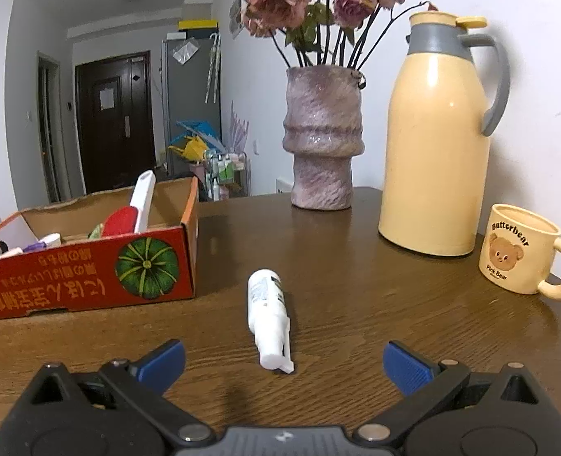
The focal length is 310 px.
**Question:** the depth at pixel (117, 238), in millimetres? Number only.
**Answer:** 230

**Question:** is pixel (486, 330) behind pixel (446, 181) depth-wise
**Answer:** no

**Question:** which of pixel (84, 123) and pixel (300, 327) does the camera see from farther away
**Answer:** pixel (84, 123)

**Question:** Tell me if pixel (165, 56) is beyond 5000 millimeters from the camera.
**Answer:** no

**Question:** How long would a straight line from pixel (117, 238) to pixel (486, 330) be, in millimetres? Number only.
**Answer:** 324

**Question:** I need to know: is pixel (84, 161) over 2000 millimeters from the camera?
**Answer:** yes

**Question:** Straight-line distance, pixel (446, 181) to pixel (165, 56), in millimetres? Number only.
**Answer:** 2946

